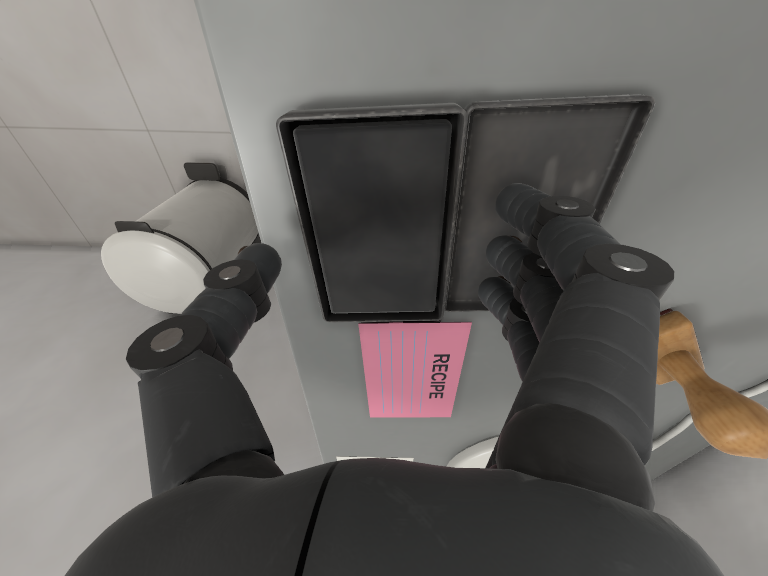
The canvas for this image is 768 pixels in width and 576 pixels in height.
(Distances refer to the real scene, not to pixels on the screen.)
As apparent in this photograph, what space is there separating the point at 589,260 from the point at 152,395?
111 mm

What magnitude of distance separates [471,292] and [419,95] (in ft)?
0.353

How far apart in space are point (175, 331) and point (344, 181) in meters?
0.083

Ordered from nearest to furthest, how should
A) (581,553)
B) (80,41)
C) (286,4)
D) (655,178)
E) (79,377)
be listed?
(581,553)
(286,4)
(655,178)
(79,377)
(80,41)

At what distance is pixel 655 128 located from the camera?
0.406 feet

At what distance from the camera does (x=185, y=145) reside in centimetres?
85.8

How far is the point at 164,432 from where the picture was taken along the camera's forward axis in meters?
0.064

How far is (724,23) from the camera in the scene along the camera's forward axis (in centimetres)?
10.3

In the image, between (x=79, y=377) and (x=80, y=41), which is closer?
(x=79, y=377)

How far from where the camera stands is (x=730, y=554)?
0.959 ft

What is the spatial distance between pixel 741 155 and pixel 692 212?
0.089ft

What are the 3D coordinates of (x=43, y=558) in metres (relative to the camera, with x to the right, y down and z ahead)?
(-0.497, 0.395, 0.427)

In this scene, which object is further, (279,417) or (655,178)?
(279,417)

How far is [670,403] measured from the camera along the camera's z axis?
0.259 m

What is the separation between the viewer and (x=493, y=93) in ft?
0.383

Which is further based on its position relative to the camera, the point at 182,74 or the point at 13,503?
the point at 182,74

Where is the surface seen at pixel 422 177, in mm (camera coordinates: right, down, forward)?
(16, -47, 124)

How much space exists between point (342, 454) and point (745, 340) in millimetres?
364

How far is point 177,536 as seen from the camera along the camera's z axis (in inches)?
1.36

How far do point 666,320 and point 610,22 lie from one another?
0.169 m

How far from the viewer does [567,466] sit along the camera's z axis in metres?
0.036

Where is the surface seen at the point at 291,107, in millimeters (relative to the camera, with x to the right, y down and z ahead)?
(-38, -75, 121)

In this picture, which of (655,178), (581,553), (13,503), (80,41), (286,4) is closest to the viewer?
(581,553)
